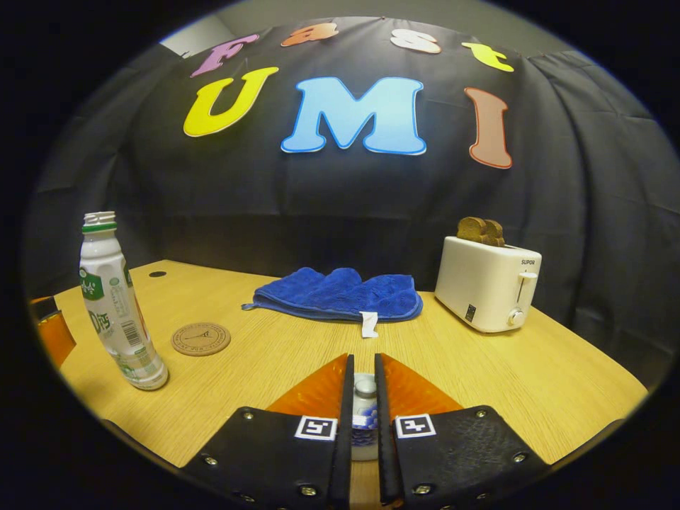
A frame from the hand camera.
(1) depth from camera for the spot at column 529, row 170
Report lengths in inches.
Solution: 18.8 inches.
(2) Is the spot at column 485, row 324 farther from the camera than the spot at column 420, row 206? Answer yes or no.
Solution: No.
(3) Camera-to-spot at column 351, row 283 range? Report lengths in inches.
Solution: 17.9 inches.
